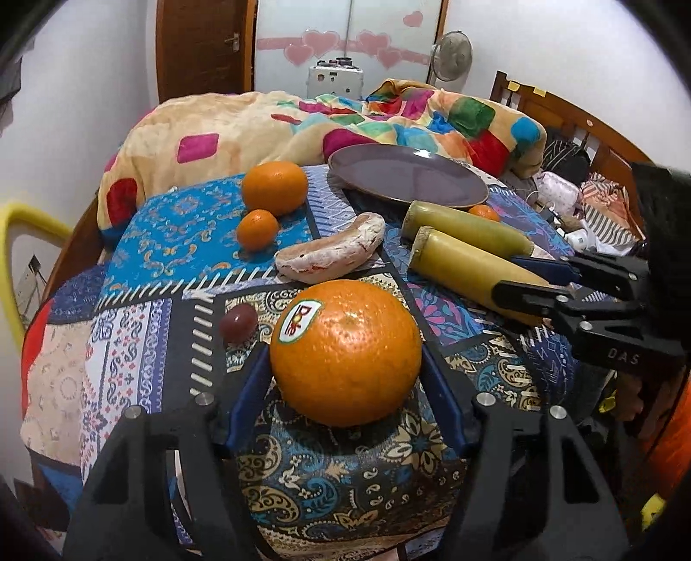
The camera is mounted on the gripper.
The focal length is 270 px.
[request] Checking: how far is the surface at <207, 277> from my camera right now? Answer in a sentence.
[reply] The z-distance from the camera to the surface at <207, 277> is 7.0 inches.
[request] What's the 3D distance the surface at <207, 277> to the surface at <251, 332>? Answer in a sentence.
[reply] Measured in 3D, the distance from the surface at <207, 277> to the surface at <251, 332> is 2.6 inches.
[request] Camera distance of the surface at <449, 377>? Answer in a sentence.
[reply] The camera is separated from the surface at <449, 377> by 3.4 inches.
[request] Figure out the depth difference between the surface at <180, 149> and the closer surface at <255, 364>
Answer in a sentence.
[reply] Along the optical axis, the surface at <180, 149> is offset behind the surface at <255, 364> by 13.4 inches.
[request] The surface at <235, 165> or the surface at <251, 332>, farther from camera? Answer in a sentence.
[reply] As for the surface at <235, 165> and the surface at <251, 332>, the farther away is the surface at <235, 165>.
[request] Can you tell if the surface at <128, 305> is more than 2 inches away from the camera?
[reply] Yes.
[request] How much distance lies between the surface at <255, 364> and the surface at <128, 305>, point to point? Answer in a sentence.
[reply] The estimated distance from the surface at <128, 305> to the surface at <255, 364> is 5.6 inches.
